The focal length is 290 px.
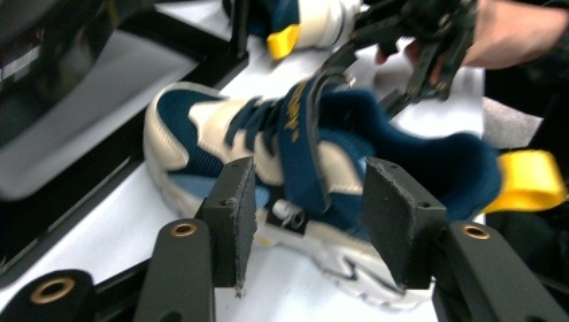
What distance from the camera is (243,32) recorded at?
0.278m

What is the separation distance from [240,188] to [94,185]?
0.149m

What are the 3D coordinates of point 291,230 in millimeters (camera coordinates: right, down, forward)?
(5, 39, 162)

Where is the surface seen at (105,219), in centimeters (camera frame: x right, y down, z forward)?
(-11.3, 3.8, 18.4)

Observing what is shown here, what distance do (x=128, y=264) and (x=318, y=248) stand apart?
0.369 feet

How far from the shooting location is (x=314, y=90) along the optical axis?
0.491 feet

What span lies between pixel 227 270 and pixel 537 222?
1.337 feet

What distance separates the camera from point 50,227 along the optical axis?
165 mm

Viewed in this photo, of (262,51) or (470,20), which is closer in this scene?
(470,20)

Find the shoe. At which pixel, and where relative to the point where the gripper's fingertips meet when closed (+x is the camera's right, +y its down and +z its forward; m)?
[294, 154], offset (-0.005, -0.009, 0.029)

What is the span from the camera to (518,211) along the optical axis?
0.341 m

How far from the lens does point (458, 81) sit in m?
0.365

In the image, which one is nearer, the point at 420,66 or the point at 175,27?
the point at 420,66

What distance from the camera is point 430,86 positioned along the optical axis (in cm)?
23.5

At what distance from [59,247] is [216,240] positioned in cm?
15.1

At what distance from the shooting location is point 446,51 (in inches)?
9.28

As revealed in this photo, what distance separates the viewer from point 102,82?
25.6 centimetres

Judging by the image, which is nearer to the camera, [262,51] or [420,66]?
[420,66]
